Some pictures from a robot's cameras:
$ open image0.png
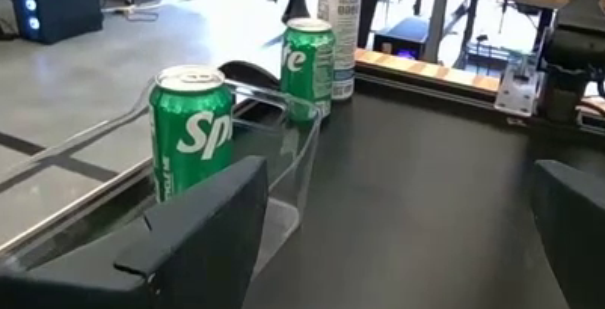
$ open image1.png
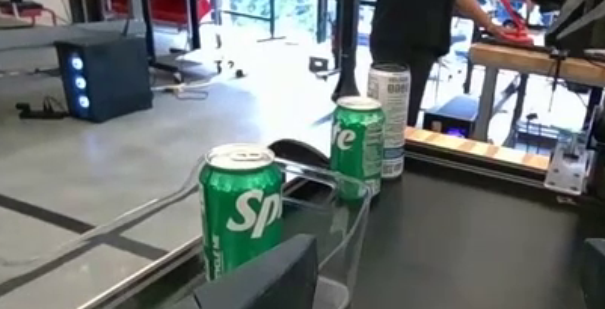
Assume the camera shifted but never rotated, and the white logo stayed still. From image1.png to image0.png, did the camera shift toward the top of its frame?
no

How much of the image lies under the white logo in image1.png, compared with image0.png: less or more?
less

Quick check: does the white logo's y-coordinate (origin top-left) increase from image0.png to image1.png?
yes

